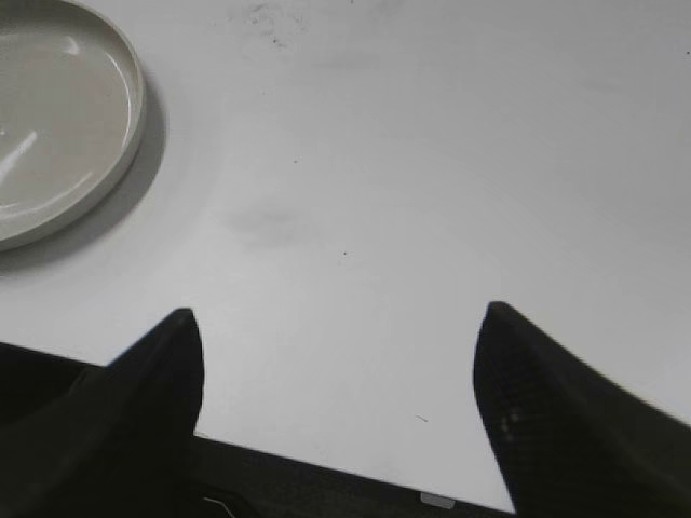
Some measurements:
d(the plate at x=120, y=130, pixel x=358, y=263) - 7.8 inches.
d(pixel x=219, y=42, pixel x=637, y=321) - 14.2 inches.
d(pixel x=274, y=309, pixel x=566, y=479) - 10.2 inches.
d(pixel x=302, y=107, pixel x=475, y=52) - 5.7 inches.
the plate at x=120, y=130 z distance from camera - 14.9 inches.
